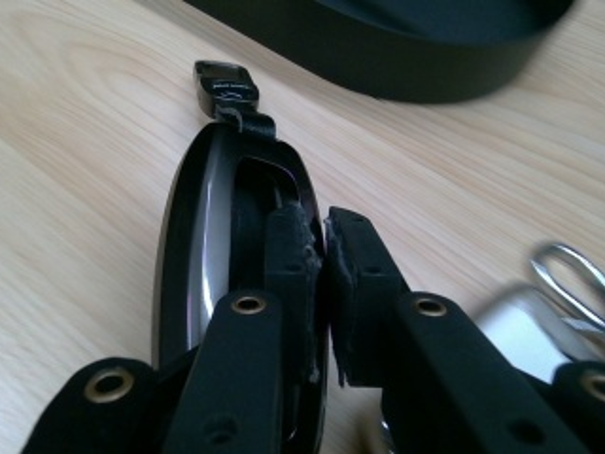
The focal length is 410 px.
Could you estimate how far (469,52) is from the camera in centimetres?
15.3

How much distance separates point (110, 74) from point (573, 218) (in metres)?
0.184

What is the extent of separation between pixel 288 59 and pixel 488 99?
89 mm

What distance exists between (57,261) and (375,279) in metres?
0.095

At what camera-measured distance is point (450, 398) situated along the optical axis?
0.053m

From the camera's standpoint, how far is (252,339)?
0.062 m

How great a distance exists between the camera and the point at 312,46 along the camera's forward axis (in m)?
0.165

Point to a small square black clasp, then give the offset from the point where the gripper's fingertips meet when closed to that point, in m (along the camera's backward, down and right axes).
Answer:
[225,87], offset (-0.021, -0.052, -0.028)

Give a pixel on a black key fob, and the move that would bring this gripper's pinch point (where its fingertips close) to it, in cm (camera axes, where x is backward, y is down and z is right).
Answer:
(203, 218), offset (2.7, -0.8, -2.4)

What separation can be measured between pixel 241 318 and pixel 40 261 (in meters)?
0.082

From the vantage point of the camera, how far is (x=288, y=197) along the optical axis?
9.8cm

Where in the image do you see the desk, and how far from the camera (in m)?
(23,190), 0.126 m

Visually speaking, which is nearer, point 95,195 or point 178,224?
point 178,224

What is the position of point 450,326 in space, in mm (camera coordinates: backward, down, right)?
(-67, 16, 24)

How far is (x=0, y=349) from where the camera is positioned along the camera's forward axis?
102mm

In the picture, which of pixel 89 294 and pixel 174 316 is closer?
pixel 174 316

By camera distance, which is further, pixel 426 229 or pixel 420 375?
pixel 426 229

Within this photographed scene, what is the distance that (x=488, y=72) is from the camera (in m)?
0.167

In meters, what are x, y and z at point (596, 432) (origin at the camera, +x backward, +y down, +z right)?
(-0.054, 0.026, 0.037)

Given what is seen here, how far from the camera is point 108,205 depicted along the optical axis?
0.421 feet
